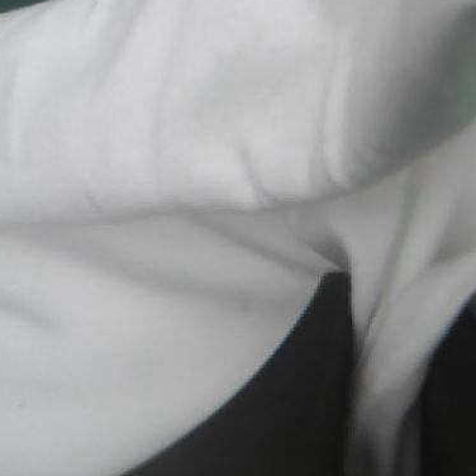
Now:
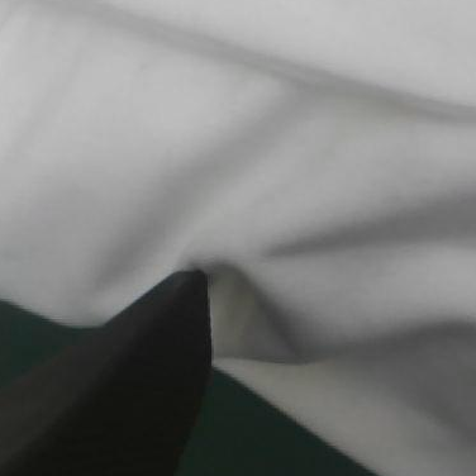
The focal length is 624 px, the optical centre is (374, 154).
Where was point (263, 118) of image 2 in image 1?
out of view
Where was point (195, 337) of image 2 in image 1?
on the gripper
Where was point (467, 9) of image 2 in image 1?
out of view
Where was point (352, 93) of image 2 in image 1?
out of view
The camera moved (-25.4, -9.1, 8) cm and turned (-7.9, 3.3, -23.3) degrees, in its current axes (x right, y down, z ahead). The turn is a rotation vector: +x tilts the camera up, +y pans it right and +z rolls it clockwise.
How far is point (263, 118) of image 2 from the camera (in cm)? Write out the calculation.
In image 1: out of view, so can't triangulate
Depth: about 12.3 cm
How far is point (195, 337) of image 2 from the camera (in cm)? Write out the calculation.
In image 1: it moves with the camera, so can't triangulate
Depth: about 11.2 cm
